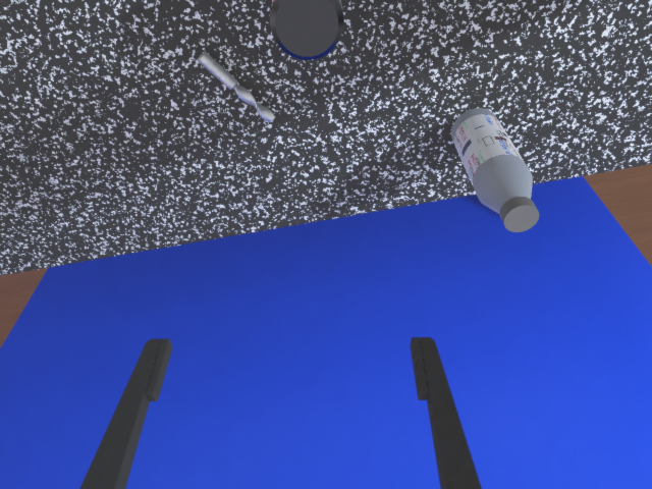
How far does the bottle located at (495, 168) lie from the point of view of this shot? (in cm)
45.3 cm
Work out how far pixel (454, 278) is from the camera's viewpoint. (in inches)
32.6 in
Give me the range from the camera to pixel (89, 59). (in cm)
49.5 cm
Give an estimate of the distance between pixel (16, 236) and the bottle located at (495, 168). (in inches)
23.4 in
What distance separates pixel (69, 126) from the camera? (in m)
0.542 m
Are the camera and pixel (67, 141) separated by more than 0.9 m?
no
